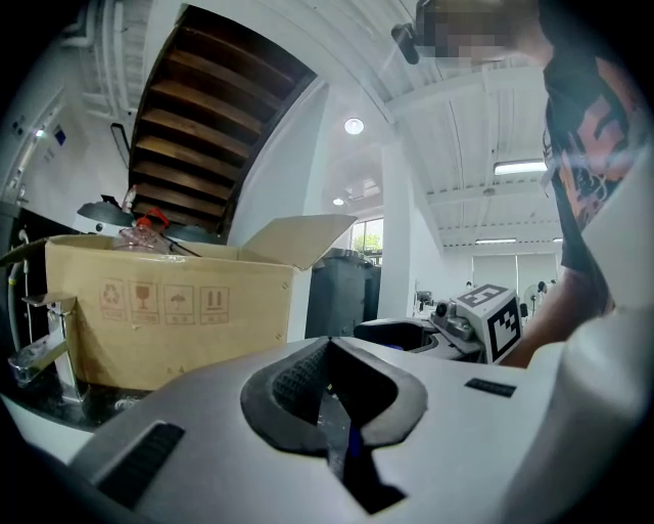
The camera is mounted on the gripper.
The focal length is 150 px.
Is it the point at (461,285) or the point at (243,334) that's closer to the camera?
Answer:
point at (243,334)
How far is the point at (243,175) from where the picture was taken, in m? Digits only.
Answer:
1.42
Camera-wise, the point at (427,197) or the point at (233,280), which is closer?
Answer:
point at (233,280)
What distance is the point at (204,195) from the camera at, in m? Digits only.
Answer:
1.50
camera to the point at (386,167) distance pls
Measure in m. Digits only.
Answer:
1.42
I need the actual distance from the point at (204,195) to the point at (386,167), not the on-screen one. Measure in m. Digits only.
Answer:
2.12
